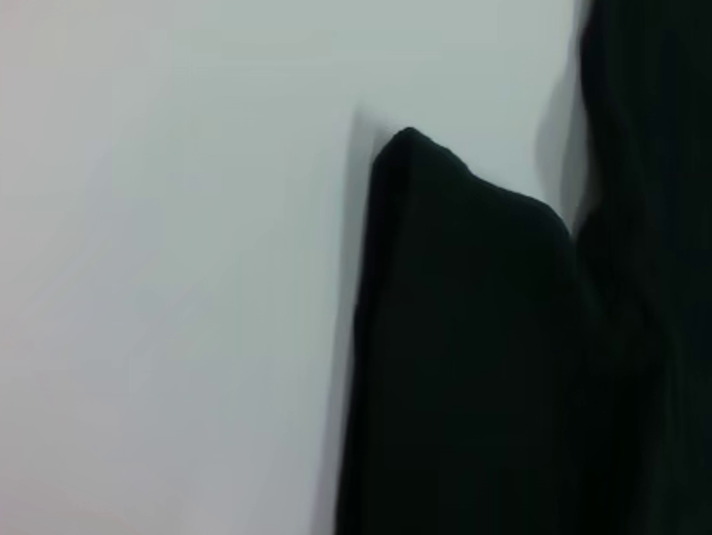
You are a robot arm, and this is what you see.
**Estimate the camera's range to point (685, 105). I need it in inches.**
About 14.2 in

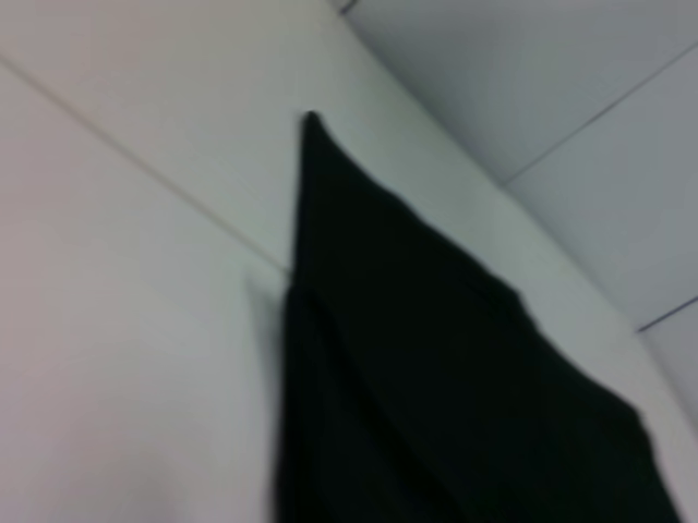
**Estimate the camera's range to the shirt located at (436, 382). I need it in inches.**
About 15.7 in

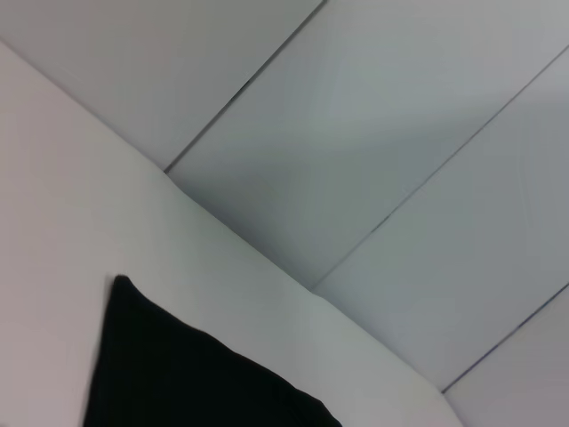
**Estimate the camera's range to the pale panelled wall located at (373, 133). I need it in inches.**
About 34.3 in

